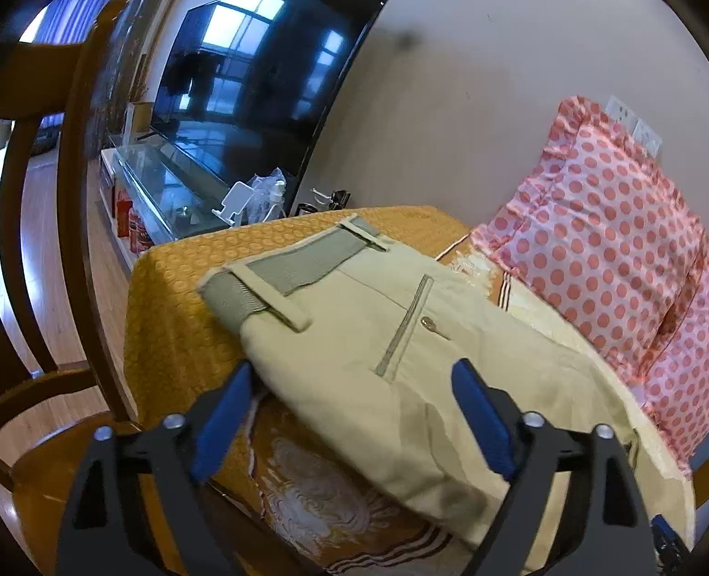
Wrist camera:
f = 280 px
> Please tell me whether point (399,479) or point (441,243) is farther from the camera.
point (441,243)
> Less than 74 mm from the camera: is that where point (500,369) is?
no
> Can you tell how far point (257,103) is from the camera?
about 635 mm
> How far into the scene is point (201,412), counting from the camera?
about 72 mm
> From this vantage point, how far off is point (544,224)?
about 415 mm
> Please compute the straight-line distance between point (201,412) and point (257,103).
about 826 mm
